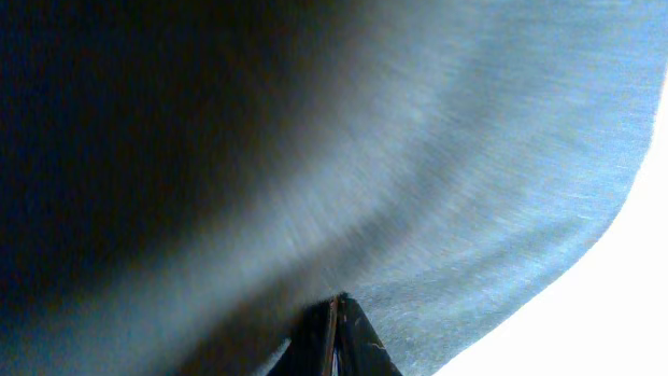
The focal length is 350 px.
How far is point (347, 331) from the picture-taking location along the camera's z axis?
0.071 meters

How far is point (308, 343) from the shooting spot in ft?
0.215

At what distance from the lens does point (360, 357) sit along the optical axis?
0.199ft

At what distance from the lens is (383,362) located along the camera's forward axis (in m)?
0.059

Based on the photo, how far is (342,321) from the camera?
76 millimetres

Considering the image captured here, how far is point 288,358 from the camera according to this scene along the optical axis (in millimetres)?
61
